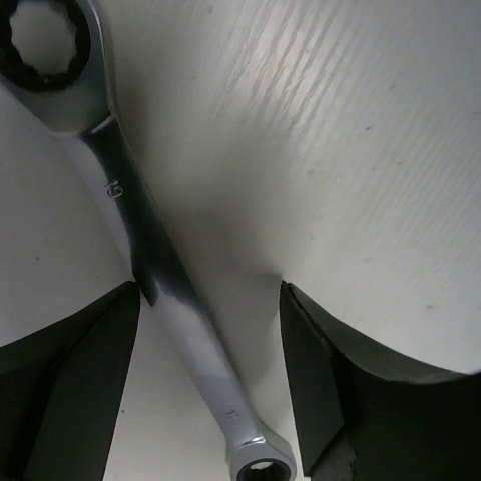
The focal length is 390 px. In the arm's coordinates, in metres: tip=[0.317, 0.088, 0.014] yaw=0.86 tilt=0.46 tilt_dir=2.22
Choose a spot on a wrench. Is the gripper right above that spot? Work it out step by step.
Wrench: at (71, 100)
Going straight down, the gripper lands at: (207, 286)
Error right in the image ≈ -0.039 m
Error up in the image ≈ 0.068 m
Image right, in the arm's axes = (cos(yaw), sin(yaw)) = (cos(0.86), sin(0.86)) = (0.652, 0.758)
Image up, in the arm's axes = (-sin(yaw), cos(yaw)) = (-0.758, 0.652)
Move = error right · image right + error up · image up = -0.039 · (0.652, 0.758) + 0.068 · (-0.758, 0.652) = (-0.077, 0.015) m
Goal = tip + move = (0.317, 0.088) + (-0.077, 0.015) = (0.240, 0.103) m
Distance to move = √((-0.077)² + 0.015²) = 0.078 m
Lined up (within 0.02 m)? 0.078 ≥ 0.02, so no
